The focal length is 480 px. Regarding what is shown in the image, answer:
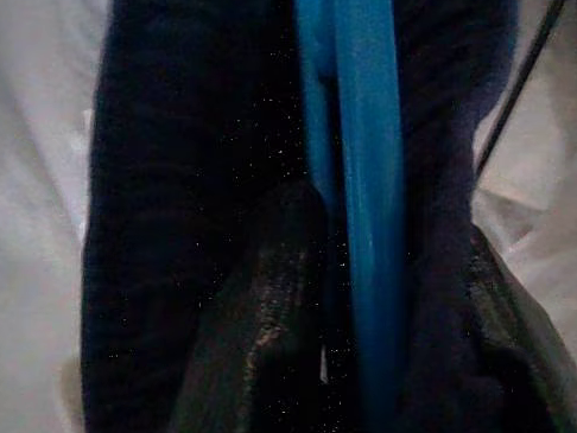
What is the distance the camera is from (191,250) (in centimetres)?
10.4

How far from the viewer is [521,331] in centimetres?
6.2

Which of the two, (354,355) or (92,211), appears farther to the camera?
(92,211)

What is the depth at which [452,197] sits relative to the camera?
2.75 inches

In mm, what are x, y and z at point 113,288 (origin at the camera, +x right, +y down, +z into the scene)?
(-35, 14, 99)

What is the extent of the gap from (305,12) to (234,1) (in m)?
0.026

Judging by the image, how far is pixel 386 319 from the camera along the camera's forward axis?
0.067 meters

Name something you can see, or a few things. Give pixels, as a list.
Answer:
- blue hanger [366,150]

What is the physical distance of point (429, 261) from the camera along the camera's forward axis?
66mm

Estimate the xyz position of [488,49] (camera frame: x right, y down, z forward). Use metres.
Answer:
(0.034, -0.028, 0.079)

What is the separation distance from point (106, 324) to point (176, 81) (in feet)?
0.173

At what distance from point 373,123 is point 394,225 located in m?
0.015

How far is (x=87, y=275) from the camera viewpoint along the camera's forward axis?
99 mm

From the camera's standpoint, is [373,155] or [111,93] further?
[111,93]

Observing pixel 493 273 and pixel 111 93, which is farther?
pixel 111 93

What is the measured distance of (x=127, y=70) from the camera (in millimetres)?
103

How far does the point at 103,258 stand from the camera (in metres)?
0.099

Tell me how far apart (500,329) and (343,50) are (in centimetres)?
4.6
